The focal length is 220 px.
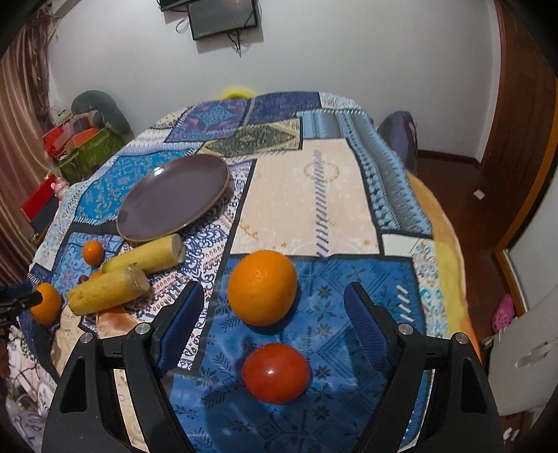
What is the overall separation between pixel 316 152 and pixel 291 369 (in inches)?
13.00

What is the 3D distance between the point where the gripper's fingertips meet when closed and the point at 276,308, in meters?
0.04

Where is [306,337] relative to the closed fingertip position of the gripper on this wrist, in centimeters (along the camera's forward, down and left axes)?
(3.7, 5.4, -2.8)

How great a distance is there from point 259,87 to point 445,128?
56.79 inches

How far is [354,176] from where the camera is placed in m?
0.29

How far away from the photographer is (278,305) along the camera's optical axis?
15.7 cm

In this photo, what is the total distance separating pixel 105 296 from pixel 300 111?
0.56m

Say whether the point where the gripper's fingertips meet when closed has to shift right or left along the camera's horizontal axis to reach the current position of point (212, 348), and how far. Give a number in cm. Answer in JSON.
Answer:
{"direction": "left", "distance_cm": 5.4}

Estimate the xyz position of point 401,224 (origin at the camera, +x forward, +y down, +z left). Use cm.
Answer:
(23.3, -0.8, -15.9)

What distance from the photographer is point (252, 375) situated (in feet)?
0.40

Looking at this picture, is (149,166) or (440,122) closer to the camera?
(149,166)

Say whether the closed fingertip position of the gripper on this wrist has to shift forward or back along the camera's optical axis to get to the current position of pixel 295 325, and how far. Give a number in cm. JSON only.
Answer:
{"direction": "forward", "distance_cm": 4.5}

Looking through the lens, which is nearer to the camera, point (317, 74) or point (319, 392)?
point (319, 392)

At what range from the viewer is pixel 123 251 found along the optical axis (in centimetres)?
25.1

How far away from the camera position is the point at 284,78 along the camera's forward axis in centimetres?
108.6

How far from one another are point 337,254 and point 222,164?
0.715 feet

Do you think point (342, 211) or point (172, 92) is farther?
point (172, 92)

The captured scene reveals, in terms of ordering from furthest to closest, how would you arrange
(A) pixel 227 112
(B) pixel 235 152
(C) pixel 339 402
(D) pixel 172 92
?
1. (D) pixel 172 92
2. (A) pixel 227 112
3. (B) pixel 235 152
4. (C) pixel 339 402

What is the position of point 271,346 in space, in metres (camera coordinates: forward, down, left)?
(0.138, 0.082, 0.001)

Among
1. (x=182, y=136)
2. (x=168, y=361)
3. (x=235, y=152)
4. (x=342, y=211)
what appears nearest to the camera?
(x=168, y=361)

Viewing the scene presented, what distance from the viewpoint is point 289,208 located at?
10.52 inches

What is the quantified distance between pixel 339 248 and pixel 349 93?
52.67 inches

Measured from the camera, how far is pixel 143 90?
1086 millimetres

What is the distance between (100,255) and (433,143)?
6.505 feet

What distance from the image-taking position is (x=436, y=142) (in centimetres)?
125.4

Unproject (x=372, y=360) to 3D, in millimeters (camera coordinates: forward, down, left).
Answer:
(65, 49, -38)

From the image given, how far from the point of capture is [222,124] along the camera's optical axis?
21.35 inches
